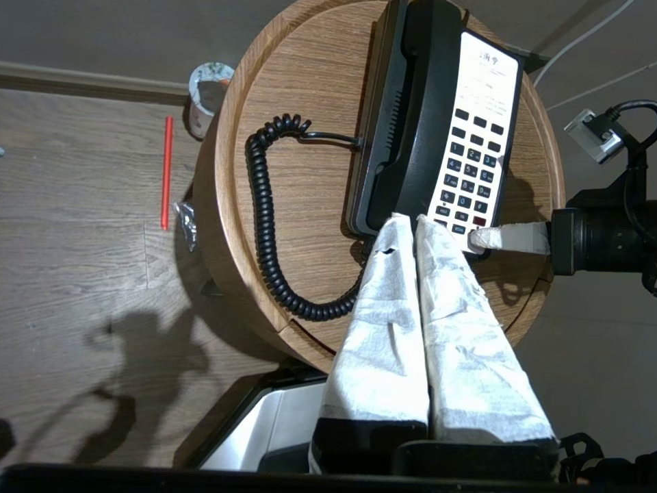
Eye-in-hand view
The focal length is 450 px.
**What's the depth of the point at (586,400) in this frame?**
The camera is separated from the point at (586,400) by 961 mm.

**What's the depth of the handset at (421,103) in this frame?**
The camera is separated from the handset at (421,103) by 364 mm.

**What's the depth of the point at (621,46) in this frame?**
The camera is separated from the point at (621,46) by 708 mm.

